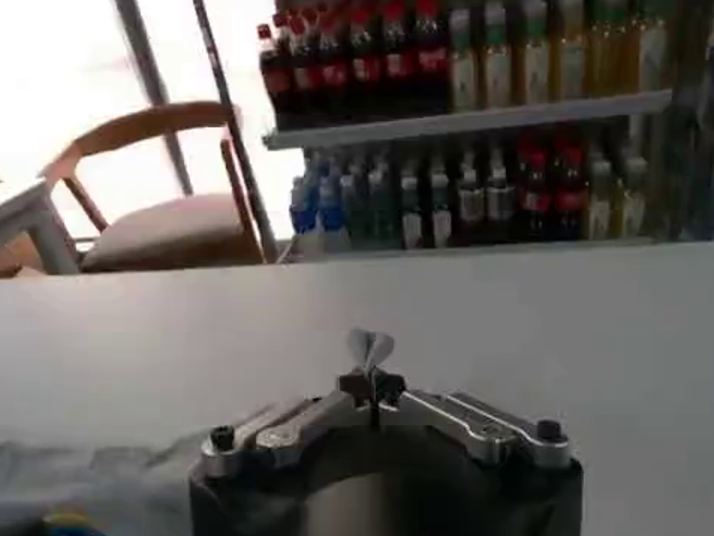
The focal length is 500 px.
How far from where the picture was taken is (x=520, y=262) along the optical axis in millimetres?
437

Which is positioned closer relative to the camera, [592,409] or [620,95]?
[592,409]

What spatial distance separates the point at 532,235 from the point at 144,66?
1.496m

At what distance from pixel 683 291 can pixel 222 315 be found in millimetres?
374

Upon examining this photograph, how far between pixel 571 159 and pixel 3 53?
212.9cm

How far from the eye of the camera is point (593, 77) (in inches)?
40.20

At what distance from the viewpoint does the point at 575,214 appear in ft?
3.763

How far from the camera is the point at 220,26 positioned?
5.562 feet

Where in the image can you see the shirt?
[9,475]

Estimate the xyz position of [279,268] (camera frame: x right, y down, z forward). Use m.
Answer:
(-0.078, 0.001, 0.500)

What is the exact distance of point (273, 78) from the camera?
115.3 centimetres

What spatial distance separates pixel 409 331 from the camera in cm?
38.1

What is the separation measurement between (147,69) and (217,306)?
1680mm

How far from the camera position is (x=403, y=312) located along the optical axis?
0.403 metres

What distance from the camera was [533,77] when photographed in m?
1.034

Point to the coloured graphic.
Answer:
(75, 529)

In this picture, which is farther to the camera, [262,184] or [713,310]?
[262,184]

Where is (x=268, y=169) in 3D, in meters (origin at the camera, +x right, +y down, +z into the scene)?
(-0.333, -0.369, 1.885)
